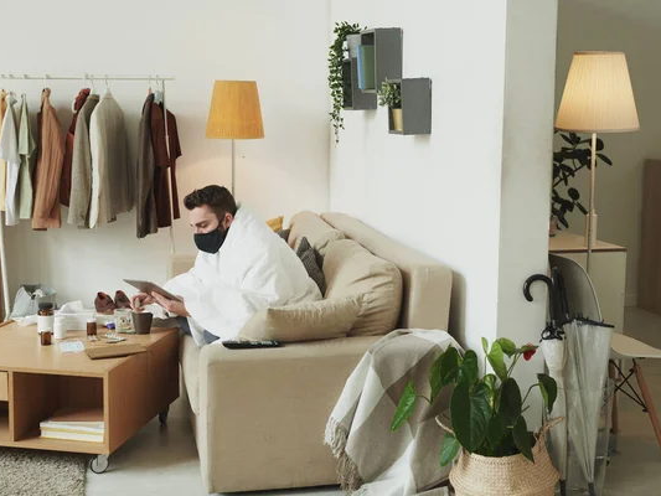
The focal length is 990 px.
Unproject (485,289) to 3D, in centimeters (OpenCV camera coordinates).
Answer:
(57, 15, 362)

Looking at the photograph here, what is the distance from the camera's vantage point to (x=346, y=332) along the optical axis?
376 cm

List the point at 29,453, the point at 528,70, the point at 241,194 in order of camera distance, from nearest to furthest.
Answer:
1. the point at 528,70
2. the point at 29,453
3. the point at 241,194

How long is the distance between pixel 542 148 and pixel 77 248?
376cm

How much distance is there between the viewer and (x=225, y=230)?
14.4 ft

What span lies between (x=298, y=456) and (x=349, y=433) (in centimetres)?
23

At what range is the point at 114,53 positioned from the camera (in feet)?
20.4

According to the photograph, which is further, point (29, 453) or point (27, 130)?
point (27, 130)

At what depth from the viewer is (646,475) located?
3842 mm

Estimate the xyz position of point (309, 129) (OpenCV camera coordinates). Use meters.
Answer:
(-0.14, -0.77, 6.47)

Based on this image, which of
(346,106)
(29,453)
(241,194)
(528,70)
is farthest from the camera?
(241,194)

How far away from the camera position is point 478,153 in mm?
3653

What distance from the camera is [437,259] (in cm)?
409

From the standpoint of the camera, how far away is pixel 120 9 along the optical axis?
20.3ft

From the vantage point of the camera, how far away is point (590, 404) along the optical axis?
3.53 m

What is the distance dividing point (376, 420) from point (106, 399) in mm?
1032

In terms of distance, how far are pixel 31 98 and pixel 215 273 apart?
2452mm

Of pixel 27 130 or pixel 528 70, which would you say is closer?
pixel 528 70

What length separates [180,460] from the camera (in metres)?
4.02

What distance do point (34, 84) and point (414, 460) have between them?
152 inches

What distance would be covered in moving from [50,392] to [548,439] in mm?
2059

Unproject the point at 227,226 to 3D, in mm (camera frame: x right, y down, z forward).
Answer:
(-456, -96, 4395)
